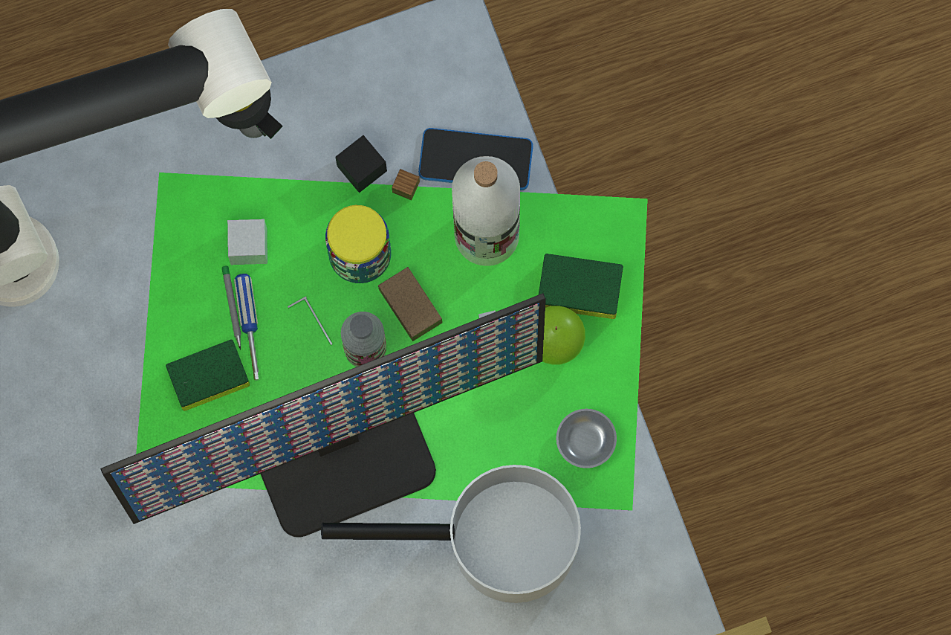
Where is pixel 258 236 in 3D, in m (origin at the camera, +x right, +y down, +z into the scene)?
(-0.291, -0.109, 4.580)

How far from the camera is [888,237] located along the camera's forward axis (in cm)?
548.2

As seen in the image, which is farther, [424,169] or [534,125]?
[534,125]

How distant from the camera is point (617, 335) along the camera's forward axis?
15.080 ft

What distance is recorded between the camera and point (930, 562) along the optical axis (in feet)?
17.593

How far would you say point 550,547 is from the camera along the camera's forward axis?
4.528m

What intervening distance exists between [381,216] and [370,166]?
0.307 ft

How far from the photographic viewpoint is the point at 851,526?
5.376 meters

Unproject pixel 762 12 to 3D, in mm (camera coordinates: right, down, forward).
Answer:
(468, -497, 5570)

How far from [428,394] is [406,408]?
0.150ft

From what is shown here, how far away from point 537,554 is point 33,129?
92.4 centimetres

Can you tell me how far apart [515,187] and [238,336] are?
462 millimetres

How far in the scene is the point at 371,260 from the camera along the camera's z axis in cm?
452.3

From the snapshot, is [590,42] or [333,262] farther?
[590,42]

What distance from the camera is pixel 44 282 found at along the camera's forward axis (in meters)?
4.585

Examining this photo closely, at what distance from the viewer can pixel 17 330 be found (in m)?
4.605

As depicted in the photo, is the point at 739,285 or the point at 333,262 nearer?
the point at 333,262
